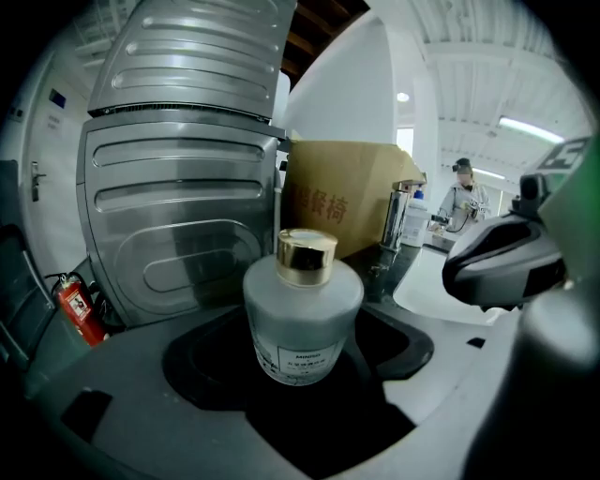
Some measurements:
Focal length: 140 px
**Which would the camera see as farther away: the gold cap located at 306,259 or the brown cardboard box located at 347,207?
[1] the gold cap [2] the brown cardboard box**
2

